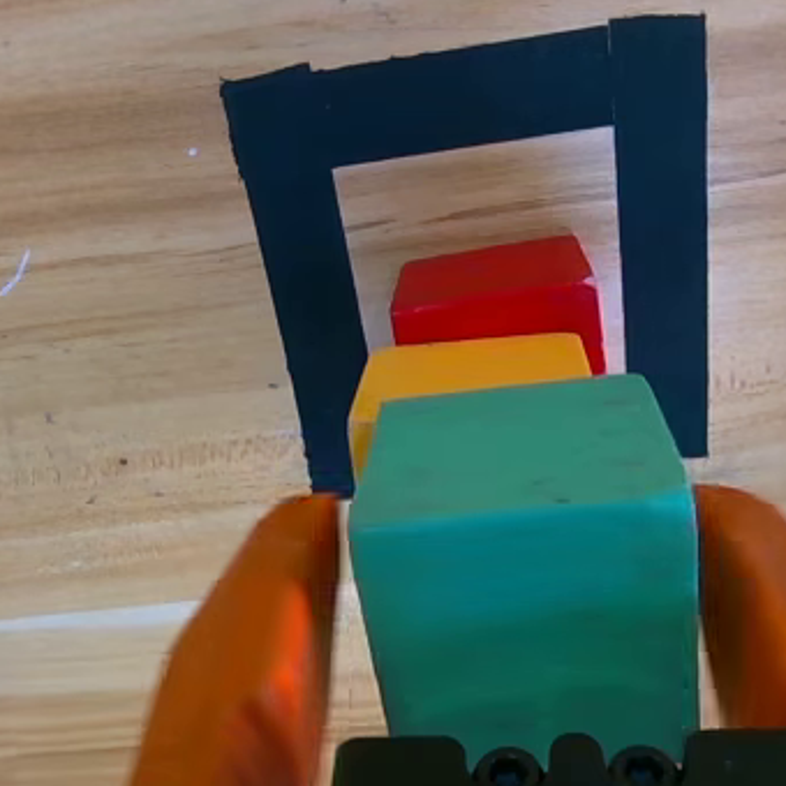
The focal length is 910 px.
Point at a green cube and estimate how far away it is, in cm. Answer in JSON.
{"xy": [518, 539], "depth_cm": 10.5}
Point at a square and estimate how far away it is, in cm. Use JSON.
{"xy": [646, 190], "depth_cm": 20.2}
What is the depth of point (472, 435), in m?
0.119
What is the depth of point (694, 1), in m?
0.185
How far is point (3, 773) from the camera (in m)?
0.286
